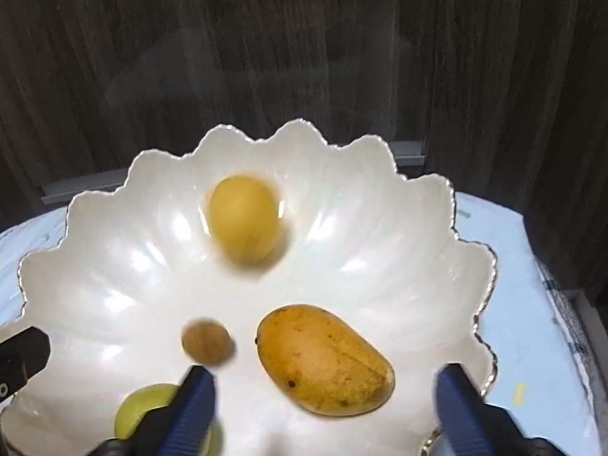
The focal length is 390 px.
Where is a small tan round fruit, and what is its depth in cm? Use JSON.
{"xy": [208, 343], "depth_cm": 22.0}
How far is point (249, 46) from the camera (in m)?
0.375
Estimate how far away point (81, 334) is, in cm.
22.4
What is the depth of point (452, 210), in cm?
21.3
